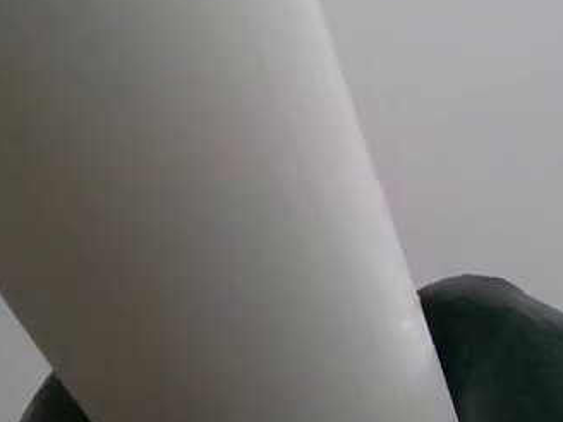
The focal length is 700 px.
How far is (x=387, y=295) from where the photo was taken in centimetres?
6.2

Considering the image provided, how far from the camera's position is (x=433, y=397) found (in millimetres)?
66

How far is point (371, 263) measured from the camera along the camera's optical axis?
0.201 ft

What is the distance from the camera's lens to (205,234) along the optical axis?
0.054 meters

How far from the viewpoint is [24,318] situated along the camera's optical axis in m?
0.059

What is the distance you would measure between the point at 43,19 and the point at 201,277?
24 mm

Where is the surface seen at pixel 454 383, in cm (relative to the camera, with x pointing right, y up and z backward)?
(1.8, -1.8, -7.3)

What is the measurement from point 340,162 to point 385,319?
0.015 meters

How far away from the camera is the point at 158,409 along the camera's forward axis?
57mm

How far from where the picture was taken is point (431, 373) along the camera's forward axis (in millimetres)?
67

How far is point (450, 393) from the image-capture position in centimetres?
7.3

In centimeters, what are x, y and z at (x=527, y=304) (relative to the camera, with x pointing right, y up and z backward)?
(2.6, -1.0, -7.4)

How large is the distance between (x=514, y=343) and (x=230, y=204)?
0.034 m

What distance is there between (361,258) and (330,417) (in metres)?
0.014

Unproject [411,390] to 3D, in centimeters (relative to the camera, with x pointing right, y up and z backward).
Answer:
(1.2, -1.6, -6.3)

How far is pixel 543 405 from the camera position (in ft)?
0.208
